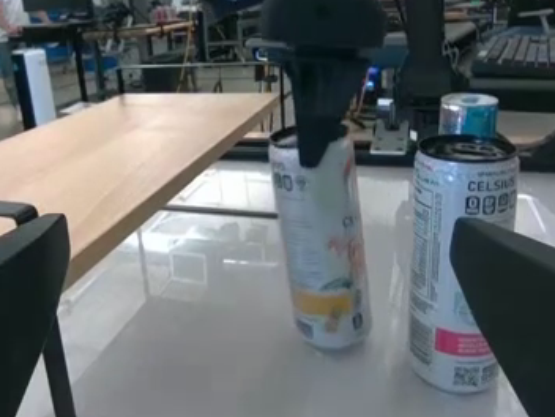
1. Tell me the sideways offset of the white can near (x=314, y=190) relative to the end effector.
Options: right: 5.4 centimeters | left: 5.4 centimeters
right: 5.4 centimeters
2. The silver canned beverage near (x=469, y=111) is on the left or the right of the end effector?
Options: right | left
right
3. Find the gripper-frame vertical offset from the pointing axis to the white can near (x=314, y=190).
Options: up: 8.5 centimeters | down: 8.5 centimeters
down: 8.5 centimeters
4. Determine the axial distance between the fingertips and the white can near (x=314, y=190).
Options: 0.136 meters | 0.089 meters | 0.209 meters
0.209 meters
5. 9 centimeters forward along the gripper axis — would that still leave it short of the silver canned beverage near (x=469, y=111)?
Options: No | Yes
Yes
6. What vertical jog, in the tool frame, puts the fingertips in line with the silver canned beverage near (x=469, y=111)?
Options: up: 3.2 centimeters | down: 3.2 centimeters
down: 3.2 centimeters
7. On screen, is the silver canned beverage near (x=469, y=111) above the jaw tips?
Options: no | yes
yes
